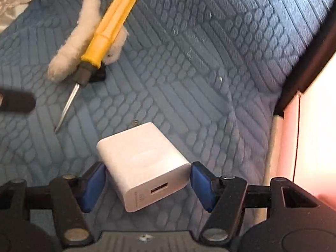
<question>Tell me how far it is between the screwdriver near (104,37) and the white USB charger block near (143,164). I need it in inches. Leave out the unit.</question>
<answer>5.2</answer>
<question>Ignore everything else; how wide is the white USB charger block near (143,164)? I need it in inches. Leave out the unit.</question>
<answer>1.5</answer>
